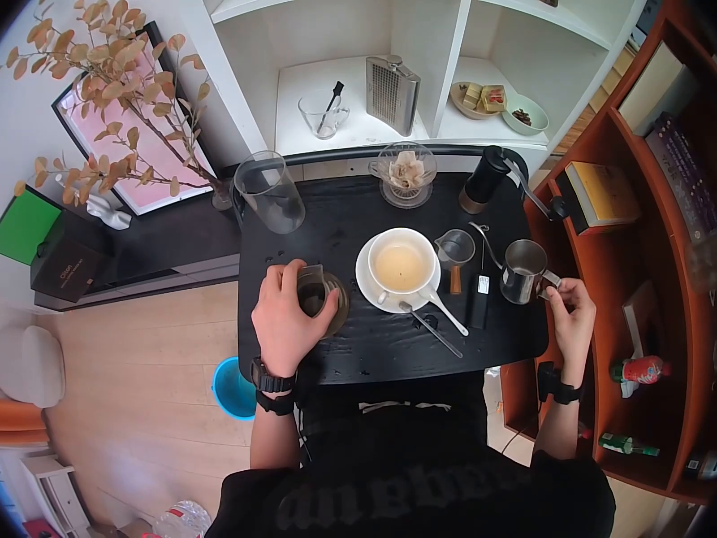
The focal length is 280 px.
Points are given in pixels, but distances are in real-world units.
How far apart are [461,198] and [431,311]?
229 mm

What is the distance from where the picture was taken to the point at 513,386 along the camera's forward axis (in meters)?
1.02

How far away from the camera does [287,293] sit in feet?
1.11

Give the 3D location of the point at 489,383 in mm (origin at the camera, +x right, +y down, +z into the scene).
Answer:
(587, 510, 1058)

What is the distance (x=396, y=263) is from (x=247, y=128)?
0.36m

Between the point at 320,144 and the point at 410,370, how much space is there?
0.48 metres

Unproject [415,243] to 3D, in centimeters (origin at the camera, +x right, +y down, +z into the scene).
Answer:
(8.8, -3.9, 41.9)

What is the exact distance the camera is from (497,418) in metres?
1.00

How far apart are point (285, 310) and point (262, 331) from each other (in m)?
0.05

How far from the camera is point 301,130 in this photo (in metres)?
0.56

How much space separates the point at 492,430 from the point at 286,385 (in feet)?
3.64

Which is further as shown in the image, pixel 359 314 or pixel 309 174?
pixel 309 174

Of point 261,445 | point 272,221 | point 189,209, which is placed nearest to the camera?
point 261,445

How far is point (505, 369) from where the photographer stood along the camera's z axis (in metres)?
1.05

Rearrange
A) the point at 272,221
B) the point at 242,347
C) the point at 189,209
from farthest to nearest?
the point at 189,209, the point at 272,221, the point at 242,347

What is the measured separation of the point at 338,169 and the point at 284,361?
29.65 inches

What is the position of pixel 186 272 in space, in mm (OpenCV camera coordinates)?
(-760, 16, 1049)

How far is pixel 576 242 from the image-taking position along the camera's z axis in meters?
0.55

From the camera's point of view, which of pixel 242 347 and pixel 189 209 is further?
pixel 189 209

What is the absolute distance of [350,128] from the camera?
553 mm

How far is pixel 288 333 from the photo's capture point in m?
0.33

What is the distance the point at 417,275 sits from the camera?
0.46m
